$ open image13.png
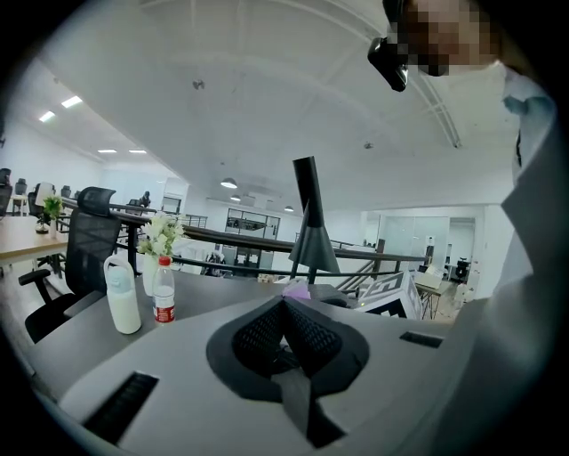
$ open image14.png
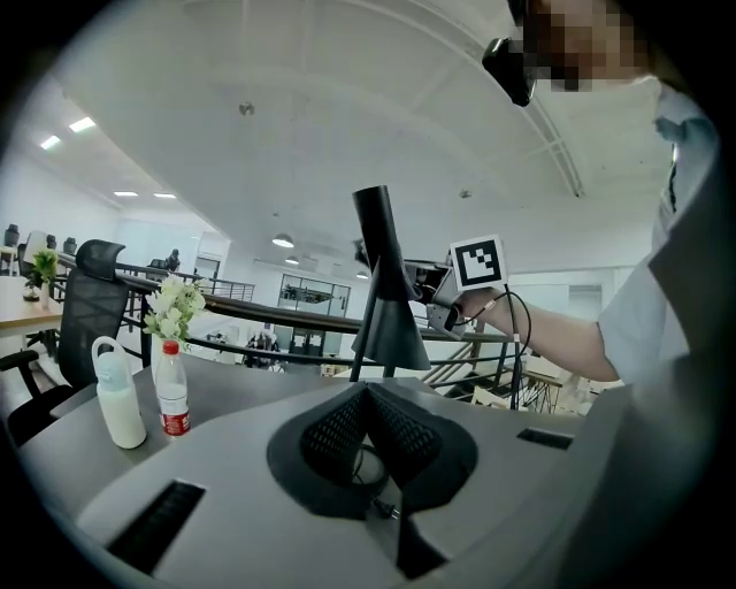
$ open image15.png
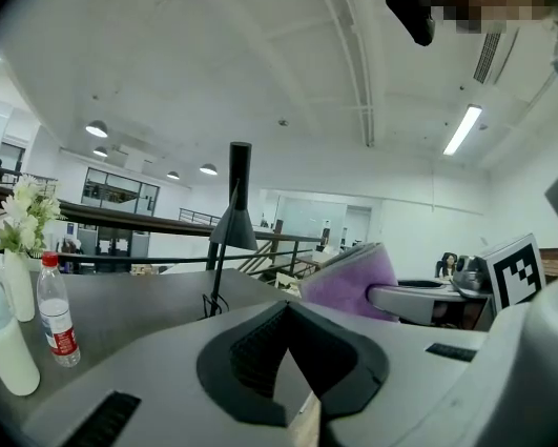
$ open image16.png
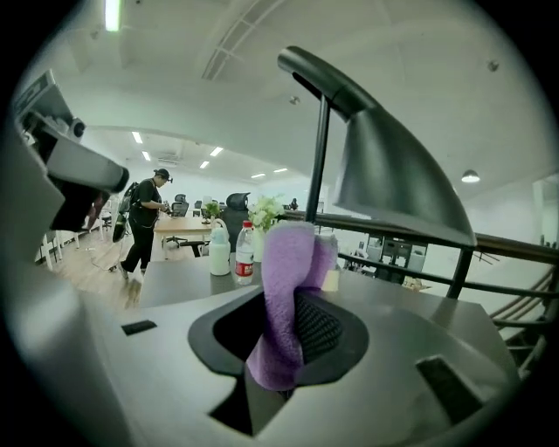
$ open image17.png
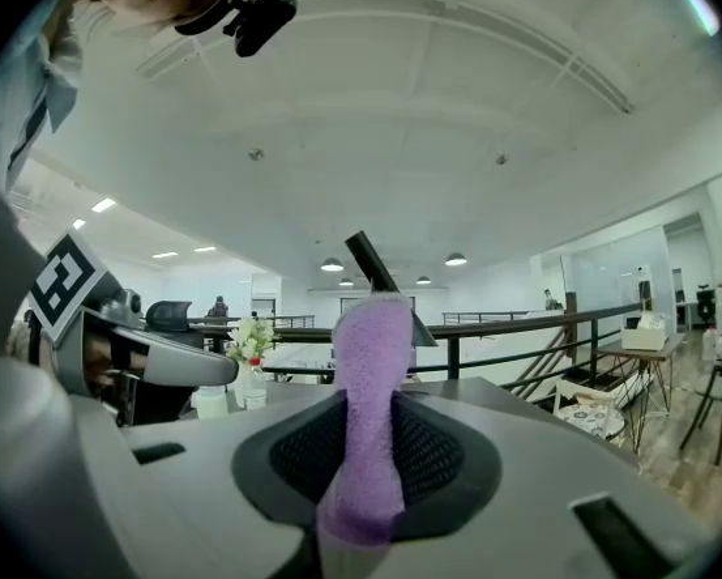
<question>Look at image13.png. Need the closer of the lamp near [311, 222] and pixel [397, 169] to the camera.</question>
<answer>lamp near [311, 222]</answer>
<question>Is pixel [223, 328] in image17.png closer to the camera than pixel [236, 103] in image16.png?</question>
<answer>Yes</answer>
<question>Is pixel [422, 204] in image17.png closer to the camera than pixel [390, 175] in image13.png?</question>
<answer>No</answer>
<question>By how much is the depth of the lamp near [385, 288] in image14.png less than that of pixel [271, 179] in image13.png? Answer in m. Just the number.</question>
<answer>4.95</answer>
